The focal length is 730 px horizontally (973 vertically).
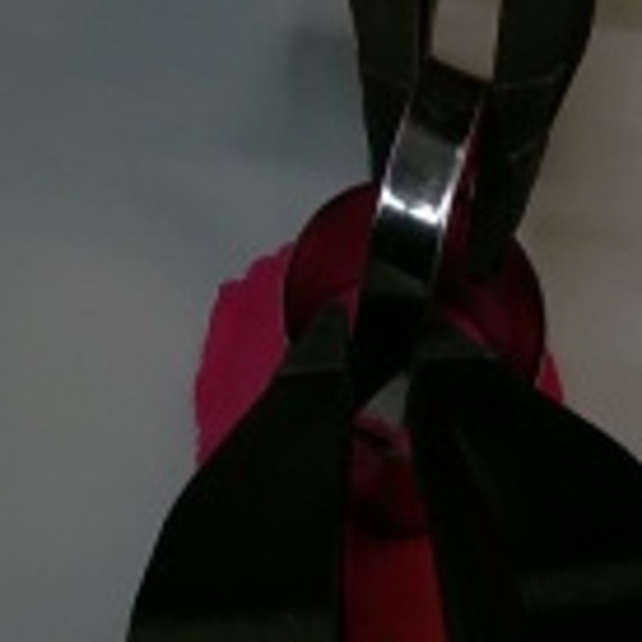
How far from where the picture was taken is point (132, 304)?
0.164 metres

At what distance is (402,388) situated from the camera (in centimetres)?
12.1

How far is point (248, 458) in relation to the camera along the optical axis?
102mm

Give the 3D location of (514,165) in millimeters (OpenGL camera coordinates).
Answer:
(39, 24, -143)

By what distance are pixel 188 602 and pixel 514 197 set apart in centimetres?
9.6

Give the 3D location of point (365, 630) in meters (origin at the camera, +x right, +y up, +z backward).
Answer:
(0.008, -0.042, -0.131)

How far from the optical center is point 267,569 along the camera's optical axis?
0.261 ft

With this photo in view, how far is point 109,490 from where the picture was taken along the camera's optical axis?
0.481 feet

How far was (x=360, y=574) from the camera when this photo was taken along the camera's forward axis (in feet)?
0.438

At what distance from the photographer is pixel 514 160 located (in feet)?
0.469

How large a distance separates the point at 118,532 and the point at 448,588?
6.5 centimetres

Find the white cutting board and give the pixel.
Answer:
(100,104)

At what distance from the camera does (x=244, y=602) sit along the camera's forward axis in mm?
76
